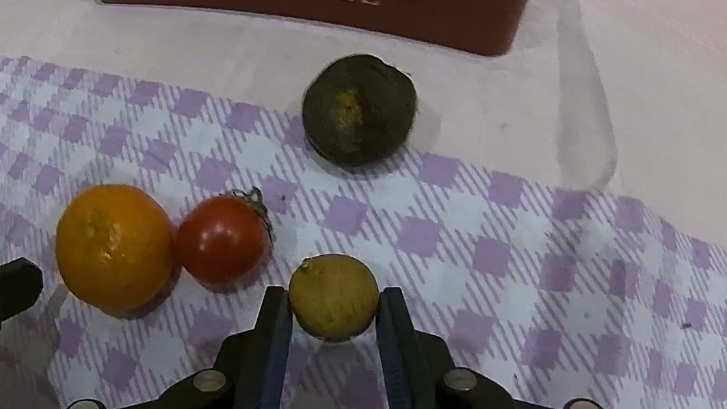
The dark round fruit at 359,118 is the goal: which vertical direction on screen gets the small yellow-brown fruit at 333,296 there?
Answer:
up
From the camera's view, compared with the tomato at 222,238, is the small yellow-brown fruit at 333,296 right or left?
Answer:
right
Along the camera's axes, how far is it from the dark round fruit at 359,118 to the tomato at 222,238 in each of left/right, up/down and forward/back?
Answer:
left 4.0 centimeters, down 3.7 centimeters and back 1.3 centimeters
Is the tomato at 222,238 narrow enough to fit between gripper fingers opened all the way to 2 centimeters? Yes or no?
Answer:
no
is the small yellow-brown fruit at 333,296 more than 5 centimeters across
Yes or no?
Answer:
no
